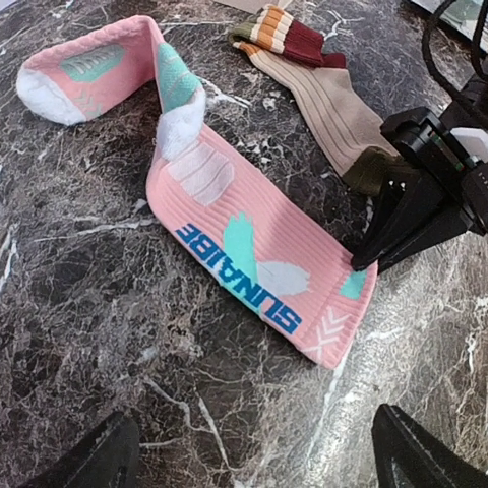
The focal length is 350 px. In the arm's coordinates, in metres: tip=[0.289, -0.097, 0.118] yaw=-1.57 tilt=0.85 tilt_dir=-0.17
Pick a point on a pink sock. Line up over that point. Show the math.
Pink sock: at (267, 253)
Going straight down, the gripper lands at: (222, 411)
Offset right in the image ≈ 0.029 m
Offset up in the image ≈ 0.099 m
Image right, in the arm's axes = (cos(yaw), sin(yaw)) = (cos(-1.57), sin(-1.57)) = (0.001, -1.000)
Image up, in the arm's axes = (-sin(yaw), cos(yaw)) = (1.000, 0.001)
Move = offset right × image right + offset up × image up = 0.029 × (0.001, -1.000) + 0.099 × (1.000, 0.001) = (0.099, -0.029) m
Goal = tip + move = (0.289, -0.097) + (0.099, -0.029) = (0.388, -0.126) m
Distance to move = √(0.099² + (-0.029)²) = 0.103 m
Lined up to begin with (within 0.02 m)? 0.103 ≥ 0.02, so no
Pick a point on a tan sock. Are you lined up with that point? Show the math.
Tan sock: at (344, 126)
Going straight down, the gripper lands at: (222, 411)
Offset right in the image ≈ 0.101 m
Offset up in the image ≈ 0.221 m
Image right, in the arm's axes = (cos(yaw), sin(yaw)) = (cos(-1.57), sin(-1.57)) = (0.001, -1.000)
Image up, in the arm's axes = (-sin(yaw), cos(yaw)) = (1.000, 0.001)
Move = offset right × image right + offset up × image up = 0.101 × (0.001, -1.000) + 0.221 × (1.000, 0.001) = (0.221, -0.101) m
Goal = tip + move = (0.289, -0.097) + (0.221, -0.101) = (0.510, -0.198) m
Distance to move = √(0.221² + (-0.101)²) = 0.243 m
Lined up (within 0.02 m)? 0.243 ≥ 0.02, so no
